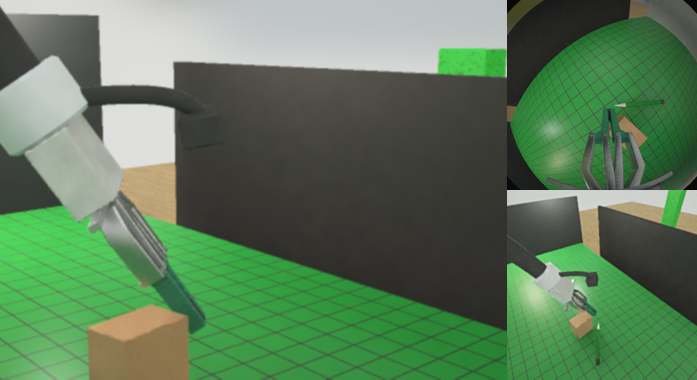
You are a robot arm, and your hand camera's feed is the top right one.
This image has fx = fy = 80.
<question>Is it the box seen at (628, 128) or the marker seen at (641, 103) that's closer to the camera?
(A) the marker (B) the box</question>
<answer>B</answer>
<question>Is it the spot at pixel (688, 96) or the spot at pixel (527, 92) that's closer to the camera?
(A) the spot at pixel (527, 92) (B) the spot at pixel (688, 96)</question>
<answer>B</answer>
<question>Is it the spot at pixel (591, 9) or the spot at pixel (541, 134) that's closer to the camera?
(A) the spot at pixel (591, 9) (B) the spot at pixel (541, 134)</question>
<answer>B</answer>
<question>Is it the spot at pixel (534, 108) or the spot at pixel (553, 158) that's closer to the camera?
(A) the spot at pixel (534, 108) (B) the spot at pixel (553, 158)</question>
<answer>B</answer>
<question>I'd like to know the distance between the marker seen at (641, 103) and the box seen at (628, 128).
(A) 0.082m (B) 0.018m (C) 0.039m (D) 0.009m</question>
<answer>A</answer>
<question>Check: the spot at pixel (603, 42) nearer than 0.3m to camera?
(A) Yes (B) No</question>
<answer>A</answer>
<question>I want to know how far the spot at pixel (541, 134) is from the spot at pixel (527, 92).
(A) 0.206m (B) 0.135m (C) 0.088m (D) 0.314m</question>
<answer>A</answer>
